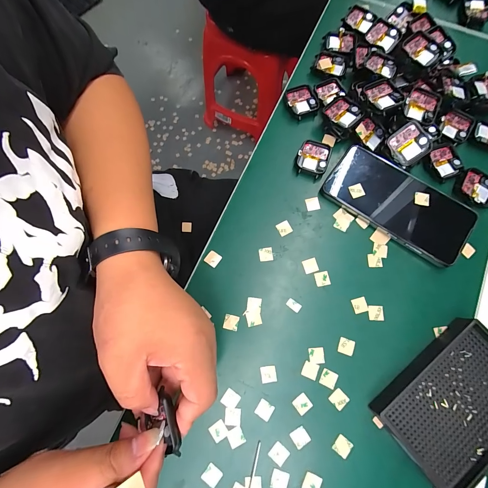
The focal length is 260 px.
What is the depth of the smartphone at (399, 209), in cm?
30.7
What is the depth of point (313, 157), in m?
0.322
